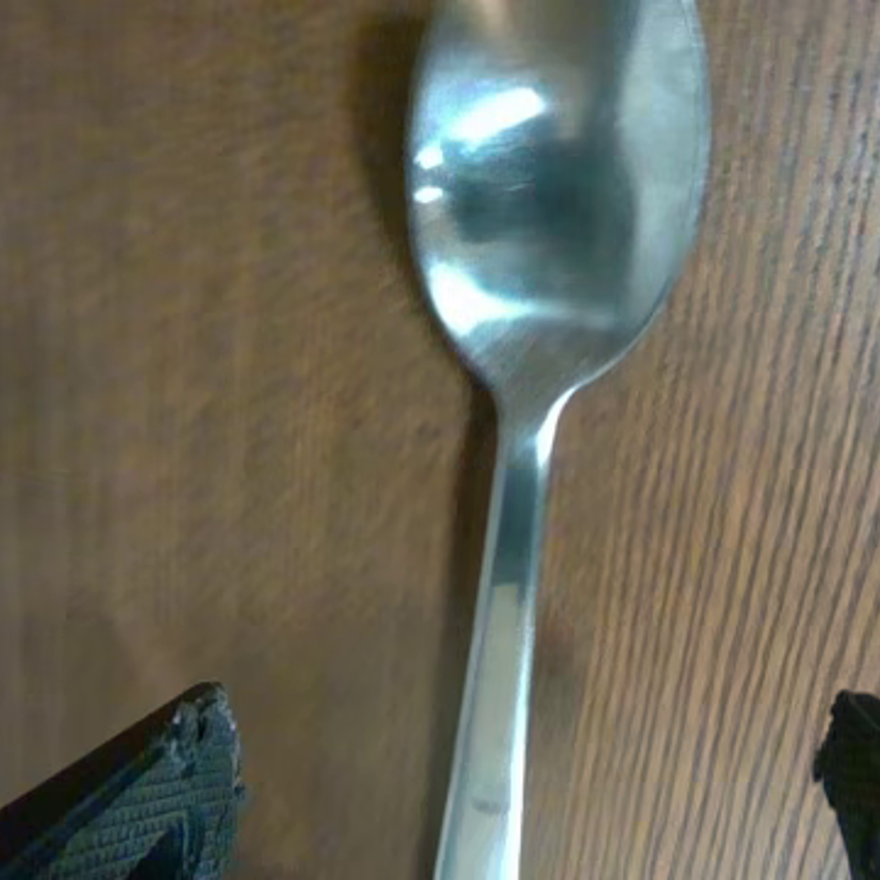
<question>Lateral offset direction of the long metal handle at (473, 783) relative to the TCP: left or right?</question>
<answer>Left.</answer>
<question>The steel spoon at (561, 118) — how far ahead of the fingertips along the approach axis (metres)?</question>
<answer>About 0.044 m.</answer>
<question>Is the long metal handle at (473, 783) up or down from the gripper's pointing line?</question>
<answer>Down.</answer>
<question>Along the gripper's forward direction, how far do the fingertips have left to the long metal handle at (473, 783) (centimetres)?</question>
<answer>About 3.5 cm.</answer>
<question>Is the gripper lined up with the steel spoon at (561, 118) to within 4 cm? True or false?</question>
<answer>False.</answer>
